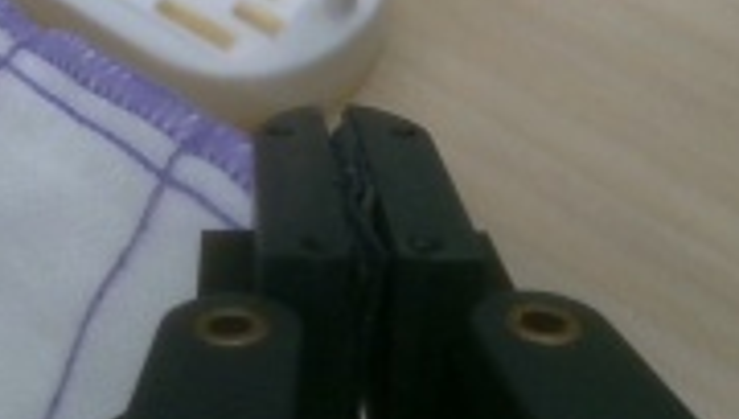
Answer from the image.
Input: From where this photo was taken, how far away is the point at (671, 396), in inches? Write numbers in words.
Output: Three inches.
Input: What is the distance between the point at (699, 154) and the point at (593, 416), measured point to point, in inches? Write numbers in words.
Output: Six inches.
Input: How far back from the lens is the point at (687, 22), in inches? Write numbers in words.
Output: Nine inches.
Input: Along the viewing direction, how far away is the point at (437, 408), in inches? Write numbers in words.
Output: Three inches.
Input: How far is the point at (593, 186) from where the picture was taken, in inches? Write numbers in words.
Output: Eight inches.
